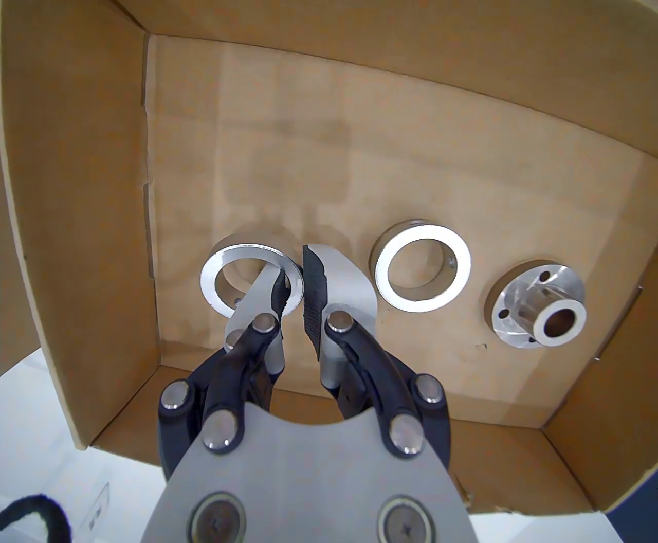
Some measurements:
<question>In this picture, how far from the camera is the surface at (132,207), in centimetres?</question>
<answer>12.5</answer>
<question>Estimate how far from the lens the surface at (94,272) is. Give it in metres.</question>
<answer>0.111</answer>
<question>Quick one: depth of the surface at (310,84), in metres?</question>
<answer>0.113</answer>
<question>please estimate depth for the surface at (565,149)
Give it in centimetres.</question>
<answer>11.4</answer>
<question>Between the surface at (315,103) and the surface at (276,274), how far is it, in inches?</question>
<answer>3.3</answer>
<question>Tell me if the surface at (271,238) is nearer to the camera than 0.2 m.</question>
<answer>yes</answer>
